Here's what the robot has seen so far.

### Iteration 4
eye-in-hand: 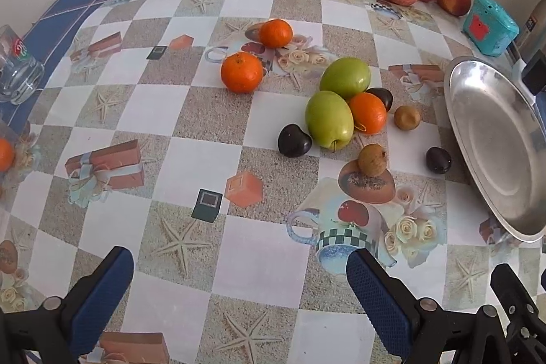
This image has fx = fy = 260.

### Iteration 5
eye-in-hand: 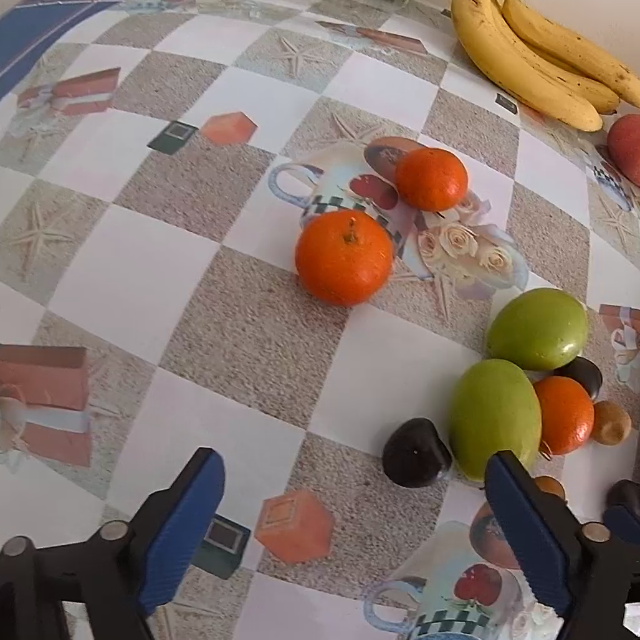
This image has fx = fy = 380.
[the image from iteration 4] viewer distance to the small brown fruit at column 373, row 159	182mm
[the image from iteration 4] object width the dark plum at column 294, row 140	27mm
